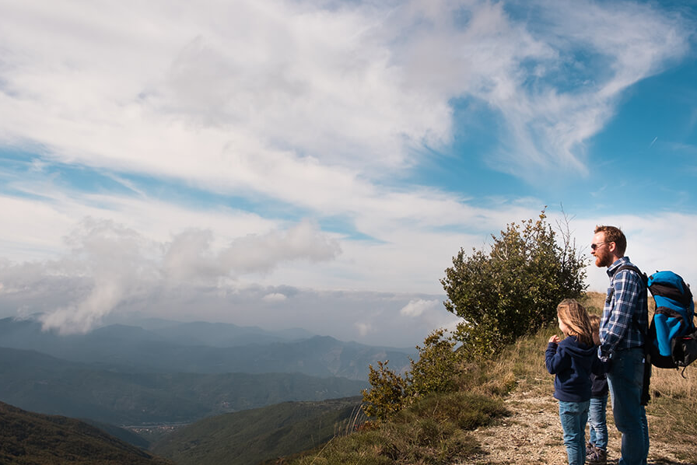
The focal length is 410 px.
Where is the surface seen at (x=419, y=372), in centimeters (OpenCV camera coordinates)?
(196, 391, 1115)

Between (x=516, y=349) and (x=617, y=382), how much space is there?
9038 millimetres

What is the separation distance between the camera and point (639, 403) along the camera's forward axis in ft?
14.0

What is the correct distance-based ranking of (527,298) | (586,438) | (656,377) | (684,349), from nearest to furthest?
(684,349), (586,438), (656,377), (527,298)

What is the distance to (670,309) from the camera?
4311 millimetres

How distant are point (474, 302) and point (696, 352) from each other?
36.5 feet

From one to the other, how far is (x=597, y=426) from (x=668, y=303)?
2.00m

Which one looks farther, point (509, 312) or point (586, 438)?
point (509, 312)

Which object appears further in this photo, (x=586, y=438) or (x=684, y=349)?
(x=586, y=438)

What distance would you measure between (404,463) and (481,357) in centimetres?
806

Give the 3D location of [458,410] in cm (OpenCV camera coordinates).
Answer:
(196, 322, 719)

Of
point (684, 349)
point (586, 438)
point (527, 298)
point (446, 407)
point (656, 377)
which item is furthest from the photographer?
point (527, 298)

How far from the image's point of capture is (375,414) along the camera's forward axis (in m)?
10.6

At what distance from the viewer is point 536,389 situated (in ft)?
29.5

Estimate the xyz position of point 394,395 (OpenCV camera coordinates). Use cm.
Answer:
(124, 444, 1079)

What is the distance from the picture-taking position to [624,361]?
4300mm

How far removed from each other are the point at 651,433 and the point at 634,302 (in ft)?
11.9

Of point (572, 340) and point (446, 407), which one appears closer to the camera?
point (572, 340)

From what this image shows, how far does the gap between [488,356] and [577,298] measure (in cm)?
598

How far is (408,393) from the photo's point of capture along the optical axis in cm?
1050

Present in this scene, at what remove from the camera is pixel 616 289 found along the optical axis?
14.5ft

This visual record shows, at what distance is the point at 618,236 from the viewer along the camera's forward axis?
4.76m

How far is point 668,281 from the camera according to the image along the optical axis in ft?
14.6
